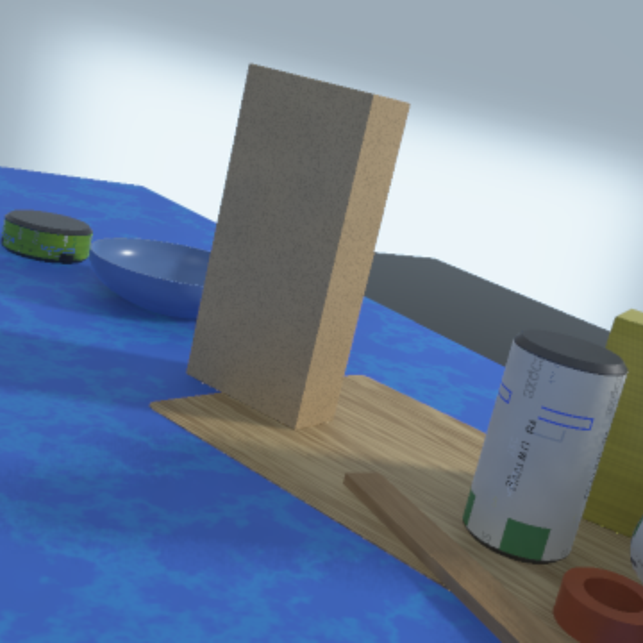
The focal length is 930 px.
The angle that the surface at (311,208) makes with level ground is 90 degrees.
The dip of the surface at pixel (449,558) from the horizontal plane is 1 degree.
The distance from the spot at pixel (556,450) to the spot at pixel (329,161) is 24.0 centimeters.
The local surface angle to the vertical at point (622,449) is 0 degrees.
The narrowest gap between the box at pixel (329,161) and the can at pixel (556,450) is 13.7 centimeters.
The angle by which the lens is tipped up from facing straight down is 76 degrees.
